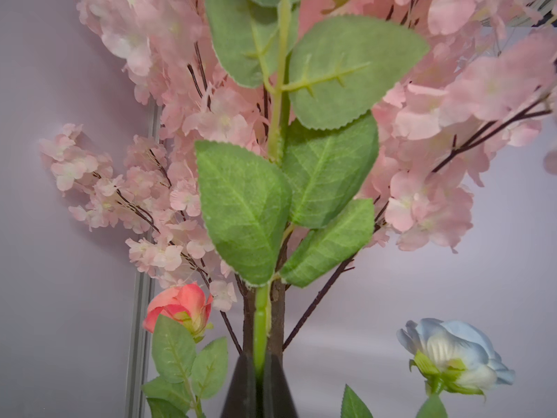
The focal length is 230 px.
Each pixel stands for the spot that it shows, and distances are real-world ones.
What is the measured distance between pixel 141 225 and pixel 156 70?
0.243 meters

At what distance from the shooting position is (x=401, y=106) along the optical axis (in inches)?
6.05

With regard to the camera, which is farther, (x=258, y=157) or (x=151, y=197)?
(x=151, y=197)

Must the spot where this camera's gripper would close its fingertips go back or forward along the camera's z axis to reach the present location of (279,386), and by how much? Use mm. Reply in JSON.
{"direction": "back", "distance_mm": 21}

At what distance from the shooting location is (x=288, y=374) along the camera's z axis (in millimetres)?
490

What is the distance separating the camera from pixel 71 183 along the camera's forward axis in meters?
0.283

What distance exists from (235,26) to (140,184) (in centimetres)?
34.5

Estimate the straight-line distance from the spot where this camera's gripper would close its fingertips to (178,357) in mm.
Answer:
162

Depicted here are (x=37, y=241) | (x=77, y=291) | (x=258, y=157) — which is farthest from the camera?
(x=77, y=291)

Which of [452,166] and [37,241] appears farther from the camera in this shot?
[37,241]

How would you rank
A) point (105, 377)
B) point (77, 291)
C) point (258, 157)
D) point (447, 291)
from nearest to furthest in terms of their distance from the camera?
point (258, 157)
point (77, 291)
point (105, 377)
point (447, 291)

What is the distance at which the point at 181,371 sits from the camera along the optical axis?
0.666 feet

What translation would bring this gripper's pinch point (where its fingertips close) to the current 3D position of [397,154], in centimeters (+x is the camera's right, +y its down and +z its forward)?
(9.0, -9.1, 8.3)

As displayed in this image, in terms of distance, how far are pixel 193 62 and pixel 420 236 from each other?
0.204 m

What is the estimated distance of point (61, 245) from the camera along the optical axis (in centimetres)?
31.7

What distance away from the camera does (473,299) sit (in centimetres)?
49.0

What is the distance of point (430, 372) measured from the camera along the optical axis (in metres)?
0.238

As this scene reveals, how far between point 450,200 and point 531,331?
530 mm

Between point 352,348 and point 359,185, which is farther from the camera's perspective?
point 352,348

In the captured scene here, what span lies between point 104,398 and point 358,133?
606 mm

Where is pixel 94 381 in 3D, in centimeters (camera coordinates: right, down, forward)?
(-33.7, 29.5, 37.8)

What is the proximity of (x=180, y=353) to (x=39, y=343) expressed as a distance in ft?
0.850

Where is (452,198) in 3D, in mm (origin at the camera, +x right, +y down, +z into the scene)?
(117, -6, 173)

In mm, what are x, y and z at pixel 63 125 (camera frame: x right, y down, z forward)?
(-306, -111, 313)

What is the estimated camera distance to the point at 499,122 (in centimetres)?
16.5

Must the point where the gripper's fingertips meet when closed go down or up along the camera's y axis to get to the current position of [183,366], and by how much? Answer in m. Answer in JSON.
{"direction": "down", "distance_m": 0.083}

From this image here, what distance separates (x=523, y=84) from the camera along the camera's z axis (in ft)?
0.431
